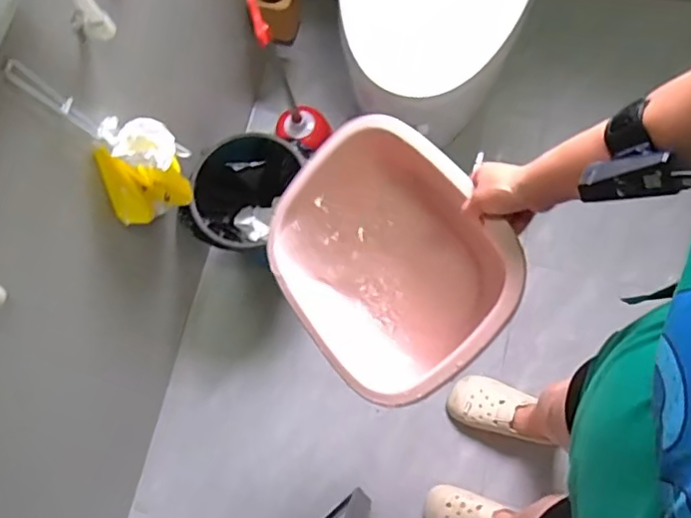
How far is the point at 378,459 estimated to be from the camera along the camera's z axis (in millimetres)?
1292

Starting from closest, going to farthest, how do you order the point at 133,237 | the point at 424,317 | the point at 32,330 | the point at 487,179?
1. the point at 487,179
2. the point at 424,317
3. the point at 32,330
4. the point at 133,237

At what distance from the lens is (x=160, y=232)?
113.8 centimetres

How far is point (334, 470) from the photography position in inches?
51.17

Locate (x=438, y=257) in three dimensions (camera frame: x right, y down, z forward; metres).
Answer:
(0.132, -0.002, 0.803)

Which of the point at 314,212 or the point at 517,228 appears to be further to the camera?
the point at 314,212

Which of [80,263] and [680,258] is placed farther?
[680,258]

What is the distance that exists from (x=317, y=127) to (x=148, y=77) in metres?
0.43

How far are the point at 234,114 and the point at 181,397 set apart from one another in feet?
2.47

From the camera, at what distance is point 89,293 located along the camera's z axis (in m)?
1.01

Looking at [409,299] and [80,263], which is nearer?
[409,299]

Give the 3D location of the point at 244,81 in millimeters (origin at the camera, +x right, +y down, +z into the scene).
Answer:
(-258, -456, 1452)

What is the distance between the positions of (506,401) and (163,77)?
109.7 cm

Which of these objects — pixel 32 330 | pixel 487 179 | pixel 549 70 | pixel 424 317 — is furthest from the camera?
pixel 549 70

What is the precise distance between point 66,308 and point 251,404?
55.8 cm

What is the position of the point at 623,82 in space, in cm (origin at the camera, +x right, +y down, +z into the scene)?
(81.1, -51.6, 164.2)

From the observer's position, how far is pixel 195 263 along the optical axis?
1291 millimetres

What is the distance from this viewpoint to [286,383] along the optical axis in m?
1.40

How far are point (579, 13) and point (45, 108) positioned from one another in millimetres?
1384

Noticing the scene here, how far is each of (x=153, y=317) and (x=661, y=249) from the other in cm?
112.6

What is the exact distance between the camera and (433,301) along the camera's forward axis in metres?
0.80

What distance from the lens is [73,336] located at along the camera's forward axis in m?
1.00

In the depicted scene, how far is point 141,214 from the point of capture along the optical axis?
0.98 meters
